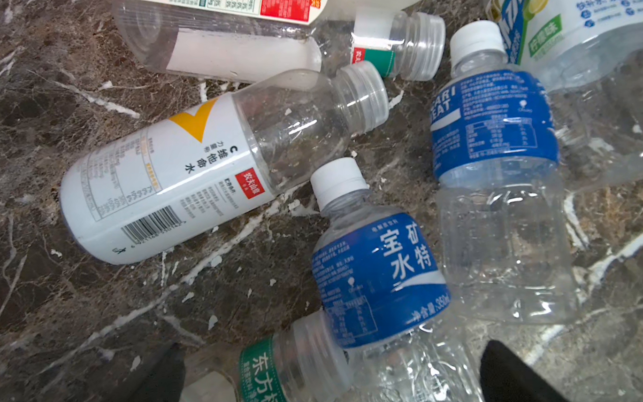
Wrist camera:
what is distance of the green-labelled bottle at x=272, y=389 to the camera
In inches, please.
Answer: About 6 inches.
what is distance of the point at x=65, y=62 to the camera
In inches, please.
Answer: About 10 inches.
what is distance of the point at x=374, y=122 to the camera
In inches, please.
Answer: About 8 inches.
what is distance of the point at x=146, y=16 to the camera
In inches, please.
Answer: About 7 inches.
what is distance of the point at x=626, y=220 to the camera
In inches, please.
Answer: About 8 inches.
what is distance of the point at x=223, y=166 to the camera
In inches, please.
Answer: About 7 inches.
